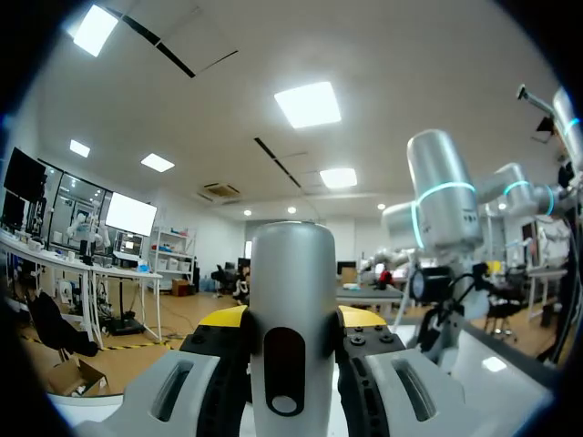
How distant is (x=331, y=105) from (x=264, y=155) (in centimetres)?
145.0

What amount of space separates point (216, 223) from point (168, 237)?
1612 millimetres

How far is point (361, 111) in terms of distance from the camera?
6.075 feet

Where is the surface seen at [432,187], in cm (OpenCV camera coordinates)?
(18.1, -5.1, 20.7)

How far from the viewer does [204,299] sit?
388.2 cm

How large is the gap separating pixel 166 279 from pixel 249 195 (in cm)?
291.0

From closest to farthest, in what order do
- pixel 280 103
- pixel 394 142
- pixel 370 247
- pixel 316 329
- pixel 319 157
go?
pixel 316 329, pixel 280 103, pixel 394 142, pixel 319 157, pixel 370 247

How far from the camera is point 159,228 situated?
11.549 ft

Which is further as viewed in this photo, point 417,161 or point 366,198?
point 366,198

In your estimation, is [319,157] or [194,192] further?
[194,192]

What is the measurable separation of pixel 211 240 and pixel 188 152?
311.7 centimetres

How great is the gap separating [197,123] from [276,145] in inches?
46.79

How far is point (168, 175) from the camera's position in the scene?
339.6cm

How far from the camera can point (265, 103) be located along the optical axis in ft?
6.01

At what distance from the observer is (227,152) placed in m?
2.80

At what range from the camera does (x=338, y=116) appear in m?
1.89

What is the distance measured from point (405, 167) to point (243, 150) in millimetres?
2702

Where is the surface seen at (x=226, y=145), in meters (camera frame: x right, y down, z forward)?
(-1.049, -1.206, 2.594)

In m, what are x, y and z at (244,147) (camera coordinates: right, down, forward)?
(-0.781, -1.174, 2.690)

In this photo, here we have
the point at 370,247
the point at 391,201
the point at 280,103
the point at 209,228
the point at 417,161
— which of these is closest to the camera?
the point at 417,161

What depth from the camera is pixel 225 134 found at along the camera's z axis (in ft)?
7.72

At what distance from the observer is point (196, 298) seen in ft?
12.51

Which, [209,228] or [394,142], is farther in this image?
[209,228]
